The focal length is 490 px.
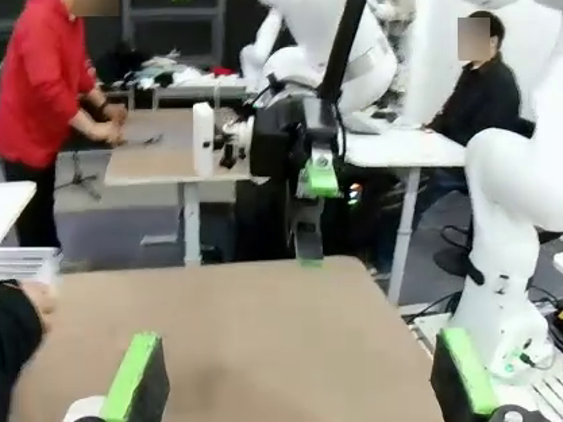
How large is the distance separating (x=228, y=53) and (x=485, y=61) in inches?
108.25

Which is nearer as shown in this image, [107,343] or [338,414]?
[338,414]

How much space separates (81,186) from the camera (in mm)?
3579

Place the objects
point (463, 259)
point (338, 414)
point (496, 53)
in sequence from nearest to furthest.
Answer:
point (338, 414)
point (496, 53)
point (463, 259)

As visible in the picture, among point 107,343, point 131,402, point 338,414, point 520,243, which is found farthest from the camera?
point 520,243

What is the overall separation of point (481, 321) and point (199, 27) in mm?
4079

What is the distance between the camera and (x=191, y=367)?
23.22 inches

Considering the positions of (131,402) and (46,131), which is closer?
(131,402)

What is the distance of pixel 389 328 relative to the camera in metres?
0.676

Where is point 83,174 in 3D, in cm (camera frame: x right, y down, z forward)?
(-163.3, -29.6, 379.4)

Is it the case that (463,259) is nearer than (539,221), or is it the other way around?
(539,221)

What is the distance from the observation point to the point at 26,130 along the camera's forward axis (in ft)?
5.471

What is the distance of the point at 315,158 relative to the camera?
0.387 metres

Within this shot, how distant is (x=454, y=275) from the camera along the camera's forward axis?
8.296 ft

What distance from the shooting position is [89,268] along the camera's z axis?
2468 millimetres

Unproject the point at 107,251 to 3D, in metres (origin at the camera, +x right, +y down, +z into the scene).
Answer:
(-0.995, 0.231, 2.669)

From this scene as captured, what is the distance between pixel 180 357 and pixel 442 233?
249.2 cm

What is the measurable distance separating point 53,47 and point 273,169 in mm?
1426

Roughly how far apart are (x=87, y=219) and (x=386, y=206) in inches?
75.64

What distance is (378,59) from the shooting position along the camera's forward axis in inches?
21.61

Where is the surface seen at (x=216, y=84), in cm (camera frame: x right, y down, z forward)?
(-47.3, -91.7, 344.3)

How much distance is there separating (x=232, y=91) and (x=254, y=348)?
2.994 m

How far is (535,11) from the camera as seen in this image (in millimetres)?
2811
